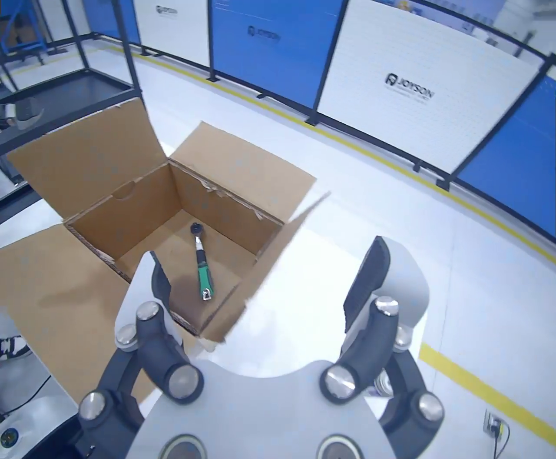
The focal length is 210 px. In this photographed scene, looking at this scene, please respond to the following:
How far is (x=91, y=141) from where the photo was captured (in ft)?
1.067

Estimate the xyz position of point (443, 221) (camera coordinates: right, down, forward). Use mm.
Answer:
(1355, -34, 1606)

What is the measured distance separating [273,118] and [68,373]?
240.4 centimetres

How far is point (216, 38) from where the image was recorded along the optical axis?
2329mm

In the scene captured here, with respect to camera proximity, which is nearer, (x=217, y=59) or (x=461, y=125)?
(x=461, y=125)

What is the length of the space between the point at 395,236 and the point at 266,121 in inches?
64.24

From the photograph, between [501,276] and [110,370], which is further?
[501,276]

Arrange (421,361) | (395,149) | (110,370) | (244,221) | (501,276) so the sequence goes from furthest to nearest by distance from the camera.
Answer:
(395,149) > (501,276) > (421,361) > (244,221) > (110,370)

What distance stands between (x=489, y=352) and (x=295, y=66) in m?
2.741

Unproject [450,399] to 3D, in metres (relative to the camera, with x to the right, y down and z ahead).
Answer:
(0.838, 0.815, 0.894)

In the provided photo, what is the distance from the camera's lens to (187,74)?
259.6 centimetres

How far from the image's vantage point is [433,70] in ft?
4.922

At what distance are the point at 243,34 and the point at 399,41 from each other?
158.1cm

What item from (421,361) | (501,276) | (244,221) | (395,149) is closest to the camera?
(244,221)

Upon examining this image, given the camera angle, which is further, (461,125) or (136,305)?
(461,125)

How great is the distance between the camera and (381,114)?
1914 mm

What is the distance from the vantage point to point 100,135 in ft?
1.096

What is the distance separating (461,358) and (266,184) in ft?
4.590

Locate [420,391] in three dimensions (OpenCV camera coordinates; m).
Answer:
(0.047, 0.053, 0.063)

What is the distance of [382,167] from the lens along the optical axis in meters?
1.932

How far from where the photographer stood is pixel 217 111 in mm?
2107

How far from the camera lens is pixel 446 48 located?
1.377m

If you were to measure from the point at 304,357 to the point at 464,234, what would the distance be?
1.848 m
